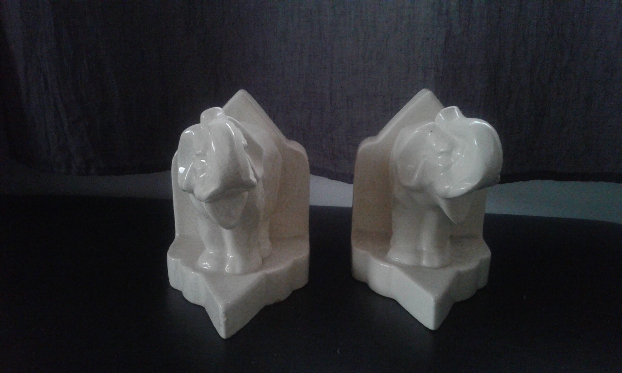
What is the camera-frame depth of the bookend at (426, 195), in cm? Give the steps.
Edges: (436, 96), (410, 314)
Physical size across the line of sight ≈ 17.0 cm
Size in the image = √((436 - 410)² + (314 - 96)²) = 220 px
Focal length ≈ 520 px
Depth = focal length × physical size / size in the image = 520 × 17.0 / 220 = 40.2 cm
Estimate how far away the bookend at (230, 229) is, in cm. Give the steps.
Edges: (238, 92), (238, 330)
Physical size across the line of sight ≈ 18.0 cm
Size in the image = 330 - 92 = 238 px
Depth = focal length × physical size / size in the image = 520 × 18.0 / 238 = 39.3 cm
